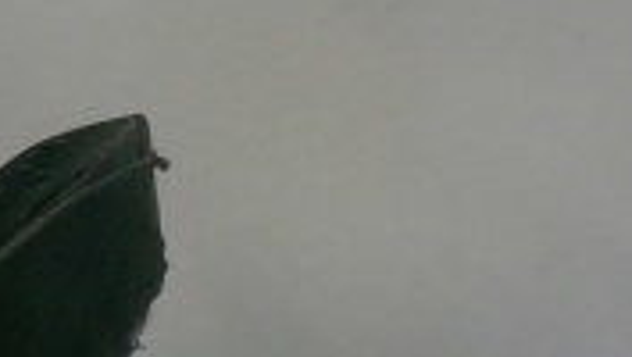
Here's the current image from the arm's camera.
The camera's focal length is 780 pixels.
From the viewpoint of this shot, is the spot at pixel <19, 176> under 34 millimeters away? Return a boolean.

false

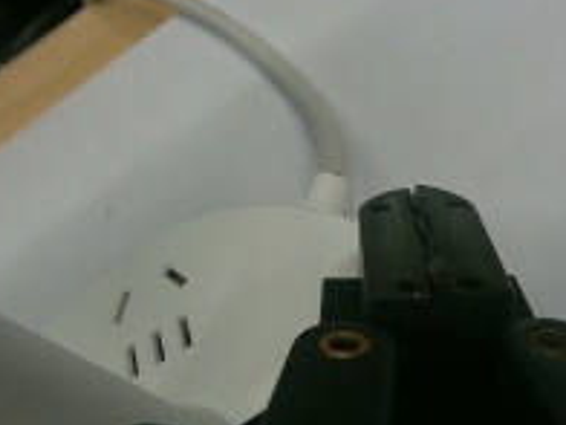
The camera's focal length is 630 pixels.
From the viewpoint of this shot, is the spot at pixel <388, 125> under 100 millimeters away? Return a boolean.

false

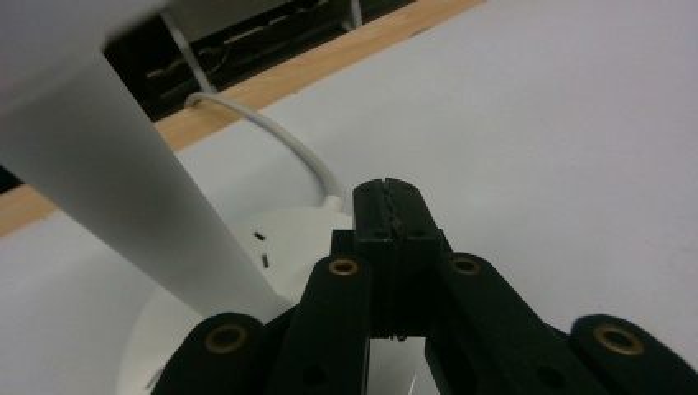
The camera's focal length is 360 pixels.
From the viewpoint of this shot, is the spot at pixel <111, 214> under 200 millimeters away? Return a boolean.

true

